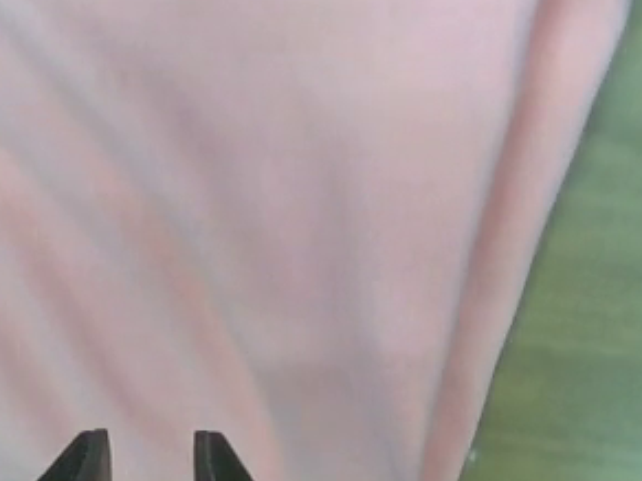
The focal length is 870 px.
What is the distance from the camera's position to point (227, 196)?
0.218m

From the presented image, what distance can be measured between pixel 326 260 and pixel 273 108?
0.039 metres

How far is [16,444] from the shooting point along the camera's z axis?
23.6cm

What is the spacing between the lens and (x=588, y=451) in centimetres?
22.6

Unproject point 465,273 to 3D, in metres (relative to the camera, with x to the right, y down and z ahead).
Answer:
(0.035, 0.009, 0.221)

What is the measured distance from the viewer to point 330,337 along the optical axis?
22.2 cm

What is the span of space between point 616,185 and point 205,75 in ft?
0.330

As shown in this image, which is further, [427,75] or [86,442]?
[427,75]

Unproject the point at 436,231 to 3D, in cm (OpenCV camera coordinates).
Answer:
(2.7, -0.2, 21.7)

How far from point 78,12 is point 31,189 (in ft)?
0.158

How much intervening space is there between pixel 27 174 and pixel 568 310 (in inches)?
5.58

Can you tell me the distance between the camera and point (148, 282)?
225 millimetres

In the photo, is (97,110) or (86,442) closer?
(86,442)

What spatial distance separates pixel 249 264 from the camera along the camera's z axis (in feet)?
0.725

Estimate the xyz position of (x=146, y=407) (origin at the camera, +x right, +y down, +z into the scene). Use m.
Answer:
(-0.048, 0.046, 0.231)

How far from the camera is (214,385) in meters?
0.229

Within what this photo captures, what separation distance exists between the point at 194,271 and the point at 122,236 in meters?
0.021

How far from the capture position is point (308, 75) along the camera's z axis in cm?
21.2

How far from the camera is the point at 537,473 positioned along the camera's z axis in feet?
0.752

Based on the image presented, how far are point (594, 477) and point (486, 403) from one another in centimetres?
3.2
